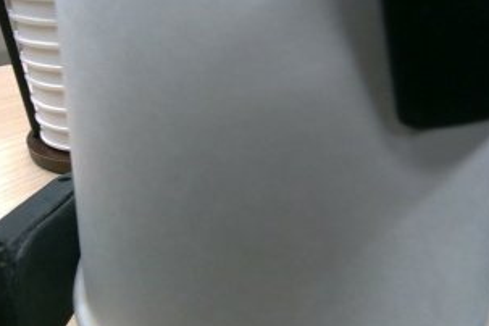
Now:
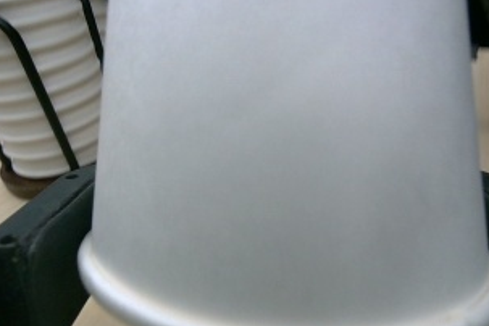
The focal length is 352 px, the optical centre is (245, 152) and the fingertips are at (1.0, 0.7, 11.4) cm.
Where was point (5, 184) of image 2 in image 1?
[29, 150]
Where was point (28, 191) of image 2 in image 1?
[48, 160]
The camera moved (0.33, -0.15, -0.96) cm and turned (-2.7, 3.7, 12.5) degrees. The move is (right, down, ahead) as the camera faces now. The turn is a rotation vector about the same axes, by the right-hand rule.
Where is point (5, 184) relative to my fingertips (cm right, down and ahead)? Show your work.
Match in image 1: (29, 150)
Lens distortion: small
Corrected for the turn = (29, 150) rotated by (2.7, -3.7, -12.5) degrees = (0, 184)
Disparity in x = 0 - 5 = -5 px, too small to triangulate
Depth by eye ≈ 26.1 cm
Right of the camera ≈ -18.0 cm
Down from the camera ≈ 2.5 cm
From the fingertips = (right, down, depth) - fingertips = (-18.0, 2.5, 26.1) - (1.0, 0.7, 11.4) = (-19.0, 1.8, 14.7) cm
Is that point where the fingertips would close? no
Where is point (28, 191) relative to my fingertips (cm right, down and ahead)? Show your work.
Match in image 1: (48, 160)
Lens distortion: small
Corrected for the turn = (48, 160) rotated by (2.7, -3.7, -12.5) degrees = (23, 190)
Disparity in x = 23 - 28 = -5 px, too small to triangulate
Depth by eye ≈ 25.0 cm
Right of the camera ≈ -15.6 cm
Down from the camera ≈ 2.8 cm
From the fingertips = (right, down, depth) - fingertips = (-15.6, 2.8, 25.0) - (1.0, 0.7, 11.4) = (-16.6, 2.1, 13.6) cm
Is that point where the fingertips would close? no
